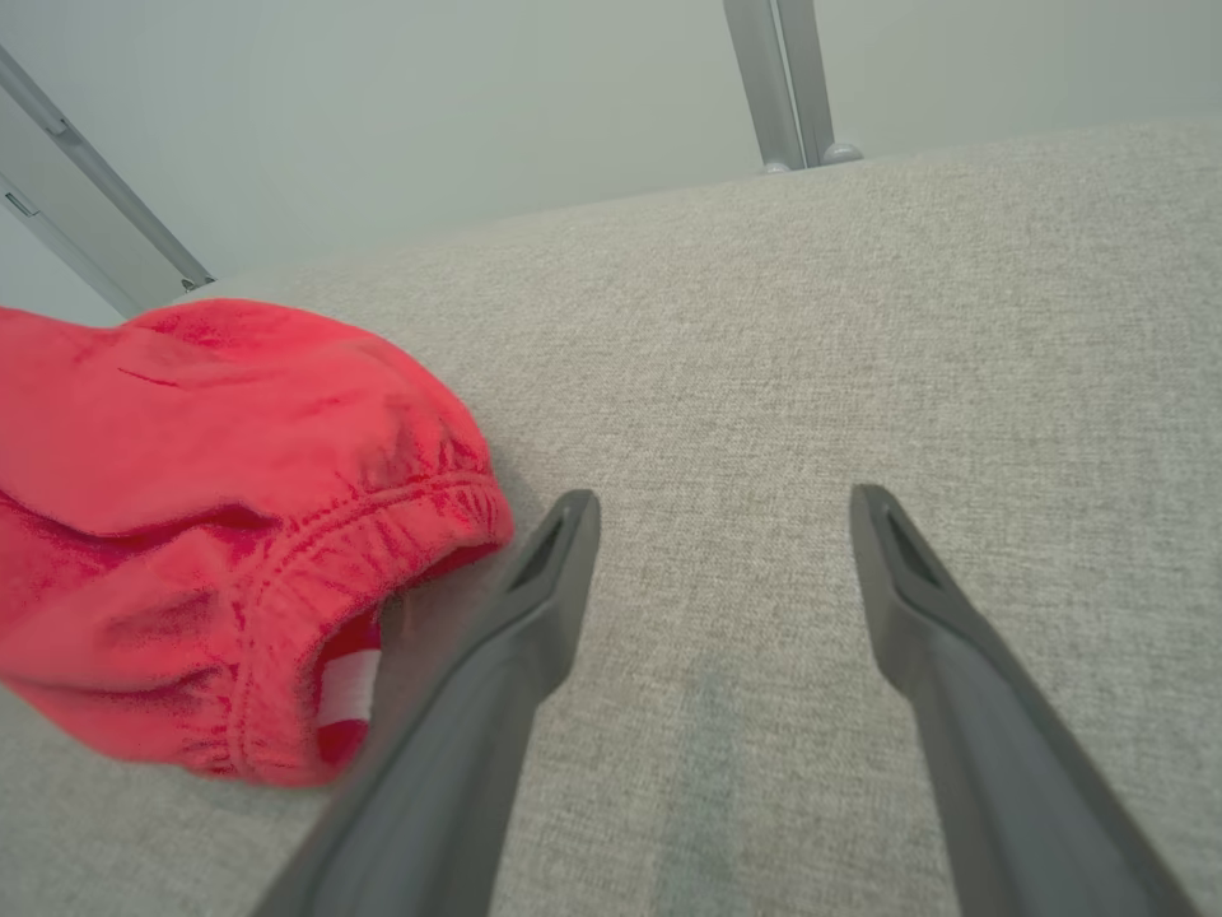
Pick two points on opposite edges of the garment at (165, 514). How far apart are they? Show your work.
Actual span ≈ 11.0 cm
Opposite edges: (30, 703), (310, 313)
Span in the image = √((310 - 30)² + (703 - 313)²) = 480 px
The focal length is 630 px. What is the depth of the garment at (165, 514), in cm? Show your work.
Distance = focal length · actual span / span in the image = 630 · 11.0 / 480 = 14.4 cm
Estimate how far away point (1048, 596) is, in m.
0.125
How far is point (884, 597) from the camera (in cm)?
8.7
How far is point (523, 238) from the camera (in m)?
0.347
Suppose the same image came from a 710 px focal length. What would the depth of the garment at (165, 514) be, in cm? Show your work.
Distance = focal length · actual span / span in the image = 710 · 11.0 / 480 = 16.3 cm
